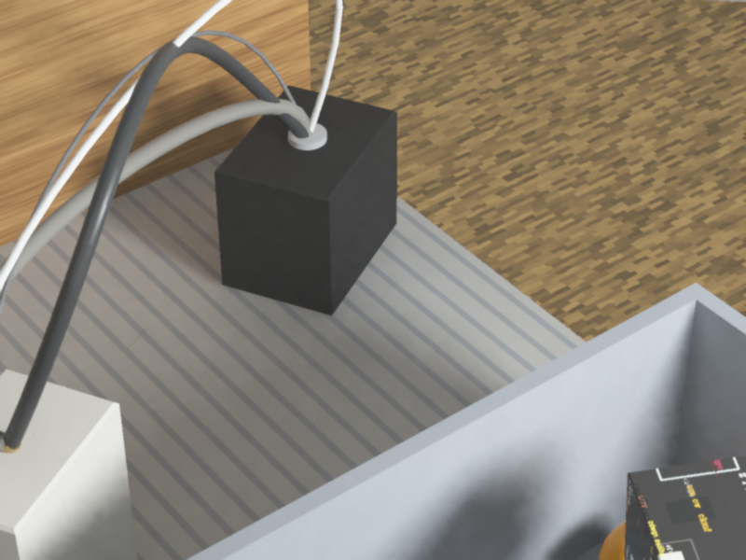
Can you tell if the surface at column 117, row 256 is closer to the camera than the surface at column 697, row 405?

No.

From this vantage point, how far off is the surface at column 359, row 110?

1.40 meters.

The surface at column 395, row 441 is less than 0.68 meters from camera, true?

No.

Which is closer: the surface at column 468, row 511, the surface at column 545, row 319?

The surface at column 468, row 511.

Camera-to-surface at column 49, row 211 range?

1.46 meters.

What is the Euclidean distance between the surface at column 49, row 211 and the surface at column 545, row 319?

0.38 meters.

